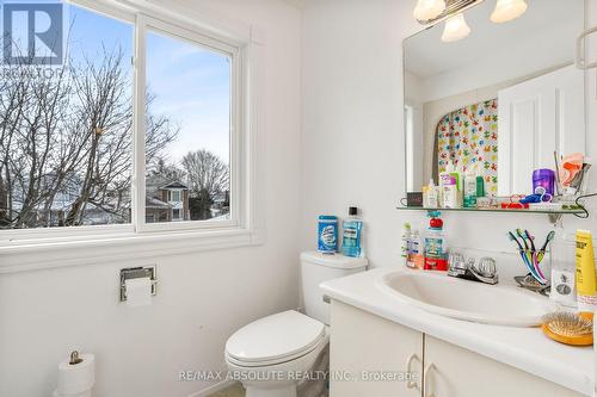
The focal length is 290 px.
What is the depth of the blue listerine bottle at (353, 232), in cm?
154.1
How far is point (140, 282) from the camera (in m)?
1.293
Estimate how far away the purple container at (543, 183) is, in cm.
93.0
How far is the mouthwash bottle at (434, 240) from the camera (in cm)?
119.2
